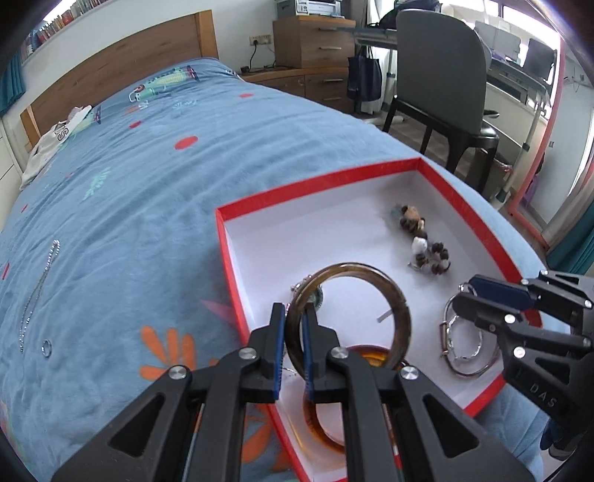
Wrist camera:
### Quick one: how much further out is the surface at [424, 325] than the surface at [216, 372]?
A) 13.8cm
B) 2.2cm
C) 7.5cm
D) 4.1cm
C

### Let me know the depth of the surface at [354, 179].
A) 140.3cm
B) 72.1cm
C) 37.1cm
D) 19.1cm
D

### What's the camera depth reading for the surface at [318, 79]?
A) 379.5cm
B) 181.9cm
C) 262.7cm
D) 126.0cm
D

### From the camera's point of view, is the surface at [460, 287] more than 7.2cm away?
A) No
B) Yes
B

### dist the surface at [354, 179] to the surface at [318, 79]?
A) 155.6cm
B) 77.1cm
A

### Tell me the distance between the camera and the surface at [199, 303].
A) 15.7cm
B) 27.8cm
A

### Given 30cm, is the surface at [260, 108] nearer the camera than that?
A) Yes
B) No
B

